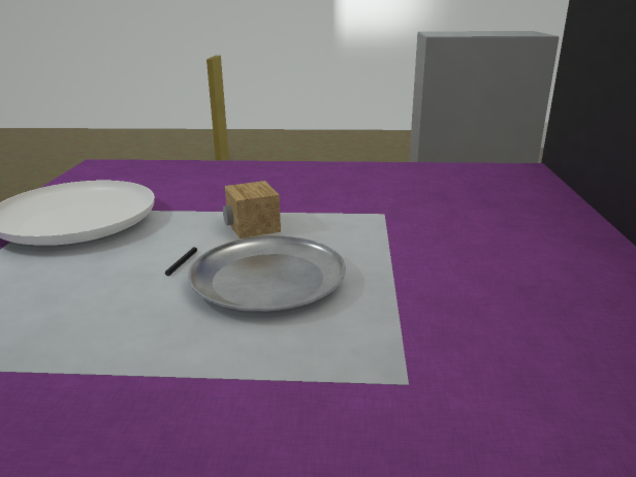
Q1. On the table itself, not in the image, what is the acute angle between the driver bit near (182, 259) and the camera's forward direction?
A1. Roughly 16 deg

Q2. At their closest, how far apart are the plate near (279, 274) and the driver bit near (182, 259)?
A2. Roughly 3.0 cm

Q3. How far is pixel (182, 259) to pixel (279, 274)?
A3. Roughly 13.7 cm

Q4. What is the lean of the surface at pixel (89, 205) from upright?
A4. Roughly 88 deg

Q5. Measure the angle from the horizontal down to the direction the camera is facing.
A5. Roughly 24 deg

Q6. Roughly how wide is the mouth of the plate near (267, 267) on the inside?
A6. Roughly 19.2 cm

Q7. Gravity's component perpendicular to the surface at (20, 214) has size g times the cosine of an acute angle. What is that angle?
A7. Roughly 22 deg

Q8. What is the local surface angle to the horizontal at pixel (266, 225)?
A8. Roughly 90 deg

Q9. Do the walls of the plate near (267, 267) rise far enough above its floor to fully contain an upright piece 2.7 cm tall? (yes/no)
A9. No

